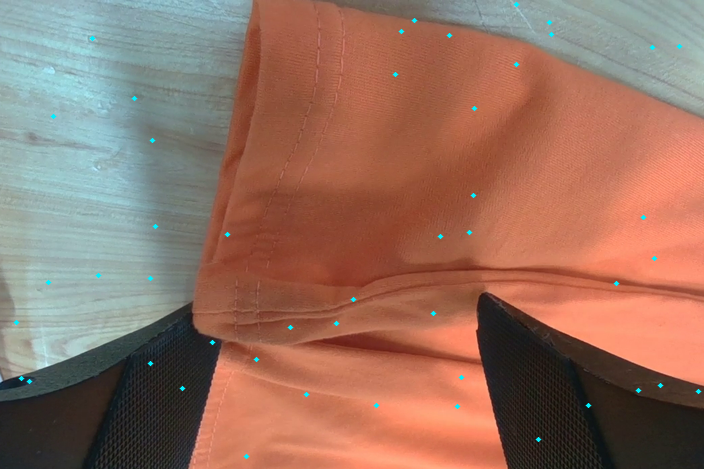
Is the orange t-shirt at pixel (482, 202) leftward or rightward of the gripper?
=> right
